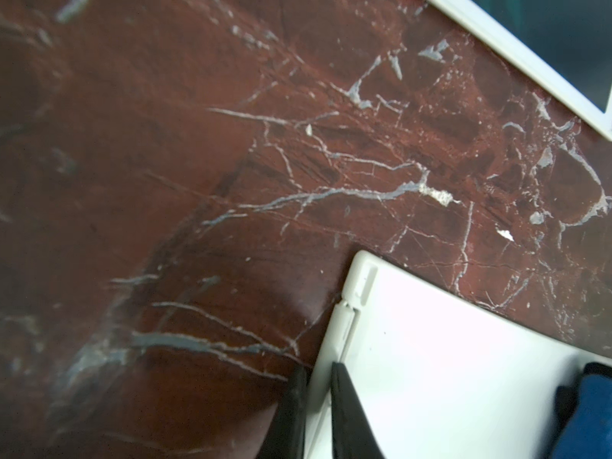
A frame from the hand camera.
The spot at pixel <65, 425> lies at roughly 75 mm from the camera.
The z-distance from the camera to the spot at pixel <144, 110> is 74 mm.
Along the camera's viewing axis, the spot at pixel <339, 267> is 99 mm out.
Of the spot at pixel <401, 269> and the spot at pixel <166, 380>, the one sitting further away is the spot at pixel <401, 269>.
